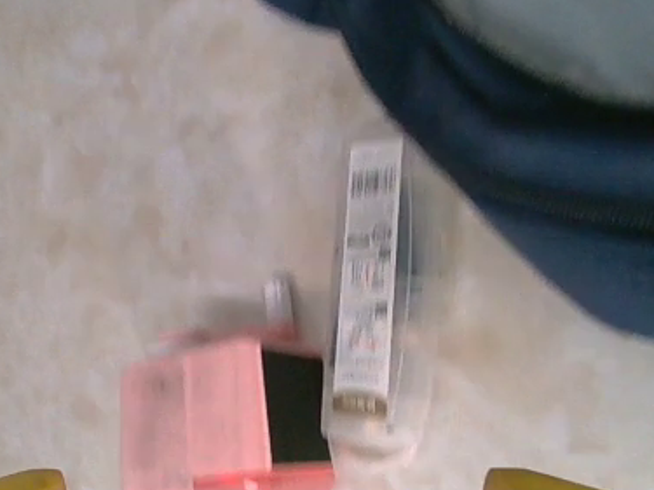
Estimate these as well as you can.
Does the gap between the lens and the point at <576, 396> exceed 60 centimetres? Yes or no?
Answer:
No
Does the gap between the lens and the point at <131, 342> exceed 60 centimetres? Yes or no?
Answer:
No
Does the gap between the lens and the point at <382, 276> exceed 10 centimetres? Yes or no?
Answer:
Yes
